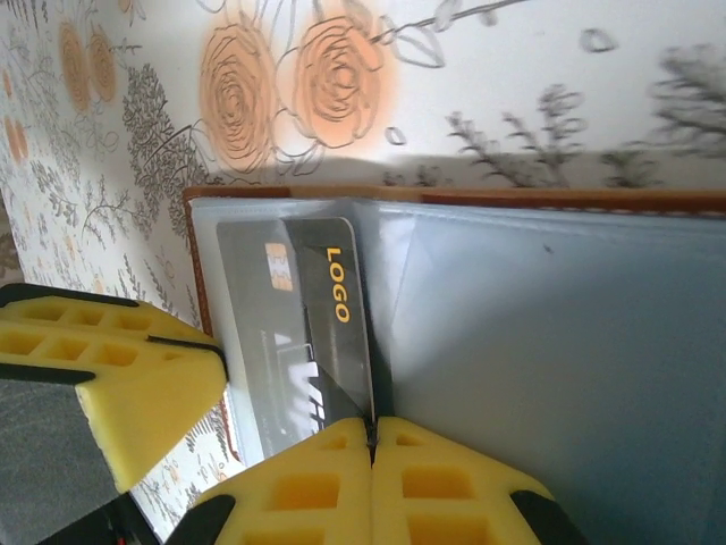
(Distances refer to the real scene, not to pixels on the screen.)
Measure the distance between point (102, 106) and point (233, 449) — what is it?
6.34 inches

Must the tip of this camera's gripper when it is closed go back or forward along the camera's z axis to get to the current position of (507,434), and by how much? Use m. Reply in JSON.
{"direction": "back", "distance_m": 0.019}

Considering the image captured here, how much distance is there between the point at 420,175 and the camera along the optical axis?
3.32 inches

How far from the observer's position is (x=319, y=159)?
0.339 feet

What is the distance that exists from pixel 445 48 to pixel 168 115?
0.115 meters

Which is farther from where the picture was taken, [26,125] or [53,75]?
[26,125]

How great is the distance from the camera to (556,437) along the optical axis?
0.068 metres

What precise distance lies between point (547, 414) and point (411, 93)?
6.0 cm

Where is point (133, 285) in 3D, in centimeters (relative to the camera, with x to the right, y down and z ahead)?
(-12.0, 0.7, 22.7)

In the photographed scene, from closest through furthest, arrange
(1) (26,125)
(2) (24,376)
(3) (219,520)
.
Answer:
(3) (219,520) → (2) (24,376) → (1) (26,125)

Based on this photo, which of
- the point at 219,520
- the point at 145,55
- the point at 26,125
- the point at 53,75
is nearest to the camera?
the point at 219,520

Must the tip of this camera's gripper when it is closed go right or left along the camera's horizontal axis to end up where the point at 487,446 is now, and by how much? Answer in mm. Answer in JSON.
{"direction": "right", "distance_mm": 20}

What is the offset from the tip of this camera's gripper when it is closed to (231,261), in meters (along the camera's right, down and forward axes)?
(-0.037, -0.038, 0.026)

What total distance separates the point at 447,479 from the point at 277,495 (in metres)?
0.027

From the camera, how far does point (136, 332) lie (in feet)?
0.438

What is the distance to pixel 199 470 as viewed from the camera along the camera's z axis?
0.224 m

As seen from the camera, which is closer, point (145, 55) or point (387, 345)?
point (387, 345)

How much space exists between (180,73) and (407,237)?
10.6cm

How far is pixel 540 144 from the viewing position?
0.220 feet

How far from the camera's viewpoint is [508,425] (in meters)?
0.073

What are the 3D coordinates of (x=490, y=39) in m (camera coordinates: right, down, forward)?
(0.019, -0.036, 0.069)

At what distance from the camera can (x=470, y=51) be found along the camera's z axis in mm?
71

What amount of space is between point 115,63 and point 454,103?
0.162 m

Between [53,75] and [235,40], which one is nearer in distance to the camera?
[235,40]

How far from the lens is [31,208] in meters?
0.380

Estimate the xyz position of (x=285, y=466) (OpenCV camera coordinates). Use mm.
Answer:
(-13, 31, 71)

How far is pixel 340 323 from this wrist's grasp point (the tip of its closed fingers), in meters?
0.026
